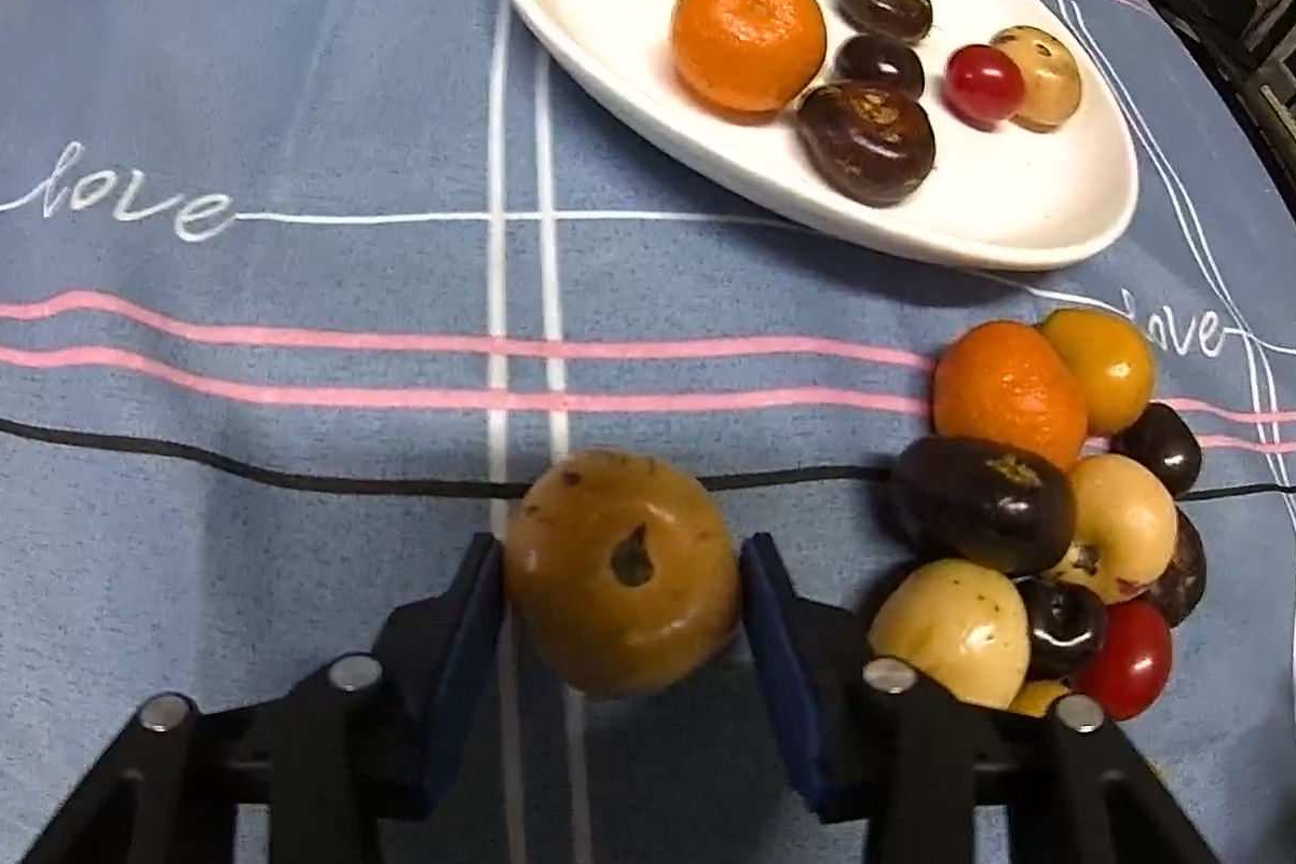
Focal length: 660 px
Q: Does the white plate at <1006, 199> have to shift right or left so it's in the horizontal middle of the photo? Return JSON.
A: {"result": "left"}
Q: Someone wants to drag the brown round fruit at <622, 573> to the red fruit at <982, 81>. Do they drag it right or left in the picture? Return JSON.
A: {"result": "right"}
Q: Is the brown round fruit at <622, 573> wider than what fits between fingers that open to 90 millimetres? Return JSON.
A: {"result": false}
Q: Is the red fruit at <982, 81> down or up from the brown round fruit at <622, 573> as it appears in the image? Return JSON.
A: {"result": "up"}
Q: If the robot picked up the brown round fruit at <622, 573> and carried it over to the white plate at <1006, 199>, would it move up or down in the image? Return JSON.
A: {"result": "up"}
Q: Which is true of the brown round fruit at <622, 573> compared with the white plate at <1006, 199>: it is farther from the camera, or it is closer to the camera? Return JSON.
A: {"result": "closer"}
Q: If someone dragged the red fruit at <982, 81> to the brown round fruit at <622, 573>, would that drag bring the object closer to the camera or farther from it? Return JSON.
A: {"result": "closer"}
